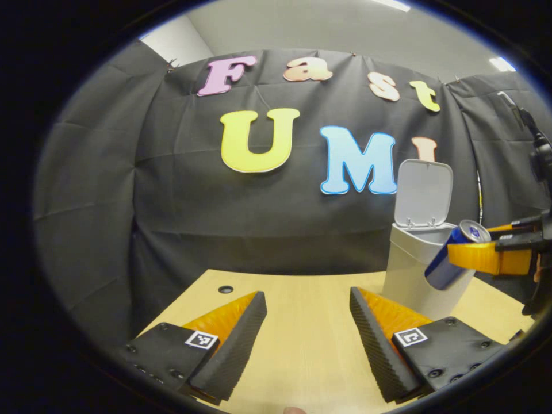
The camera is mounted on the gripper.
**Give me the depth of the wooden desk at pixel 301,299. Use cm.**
That's 56.6 centimeters.

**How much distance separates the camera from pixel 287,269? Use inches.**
About 31.1 inches.

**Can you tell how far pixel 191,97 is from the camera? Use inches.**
Roughly 29.2 inches.

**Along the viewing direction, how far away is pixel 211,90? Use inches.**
Maybe 28.8 inches.

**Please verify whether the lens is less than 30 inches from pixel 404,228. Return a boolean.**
true

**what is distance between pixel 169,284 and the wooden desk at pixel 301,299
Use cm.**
Around 77.0 centimeters, point to point.

